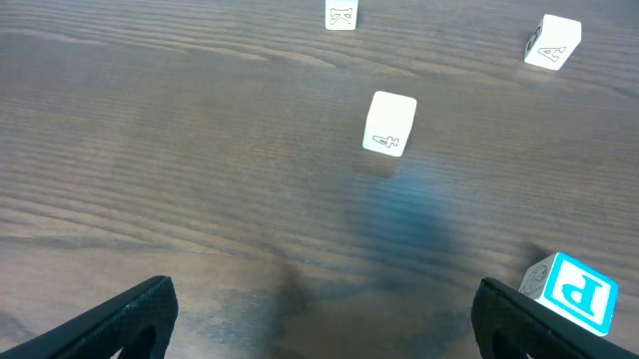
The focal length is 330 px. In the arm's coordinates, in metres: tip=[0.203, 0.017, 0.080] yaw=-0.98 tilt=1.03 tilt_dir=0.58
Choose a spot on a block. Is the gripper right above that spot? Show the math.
Block: at (562, 283)
Where the gripper would land: (317, 336)
Offset right in the image ≈ 0.119 m
Offset up in the image ≈ 0.020 m
Image right, in the arm's axes = (cos(yaw), sin(yaw)) = (cos(-0.98), sin(-0.98)) = (0.557, -0.830)
Image up, in the arm's axes = (-sin(yaw), cos(yaw)) = (0.830, 0.557)
Move = offset right × image right + offset up × image up = 0.119 × (0.557, -0.830) + 0.020 × (0.830, 0.557) = (0.083, -0.088) m
Goal = tip + move = (0.203, 0.017) + (0.083, -0.088) = (0.286, -0.071) m
Distance to move = √(0.083² + (-0.088)²) = 0.121 m
Lined up (within 0.02 m)? 0.121 ≥ 0.02, so no
